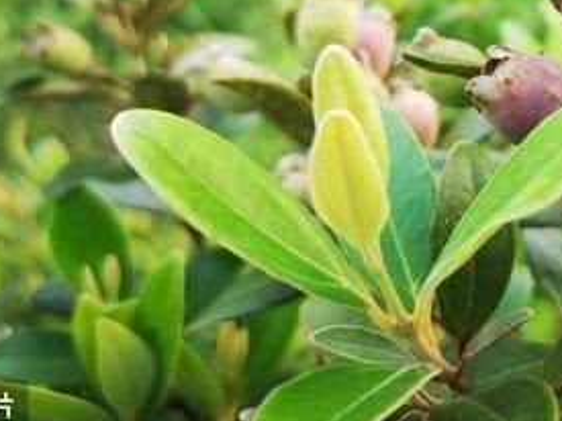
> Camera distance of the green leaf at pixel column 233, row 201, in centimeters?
about 25.8 centimeters
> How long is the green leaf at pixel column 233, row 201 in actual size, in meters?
about 0.041 meters
